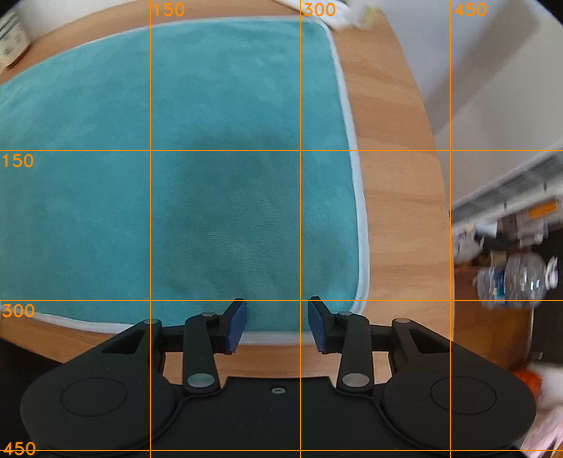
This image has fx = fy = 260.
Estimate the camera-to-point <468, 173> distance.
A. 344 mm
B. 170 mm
A. 344 mm
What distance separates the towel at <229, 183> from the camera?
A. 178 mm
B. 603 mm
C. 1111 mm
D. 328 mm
A. 178 mm
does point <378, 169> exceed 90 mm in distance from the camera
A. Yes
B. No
A. Yes
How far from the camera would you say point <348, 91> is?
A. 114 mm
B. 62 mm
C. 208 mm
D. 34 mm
C. 208 mm
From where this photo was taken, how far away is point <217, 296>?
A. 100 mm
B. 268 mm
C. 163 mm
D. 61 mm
C. 163 mm
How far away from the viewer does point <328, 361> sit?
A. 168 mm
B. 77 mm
A. 168 mm
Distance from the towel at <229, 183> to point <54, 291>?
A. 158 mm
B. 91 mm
A. 158 mm
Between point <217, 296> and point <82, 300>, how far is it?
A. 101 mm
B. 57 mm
A. 101 mm
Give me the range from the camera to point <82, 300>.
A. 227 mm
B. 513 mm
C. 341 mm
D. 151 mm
D. 151 mm
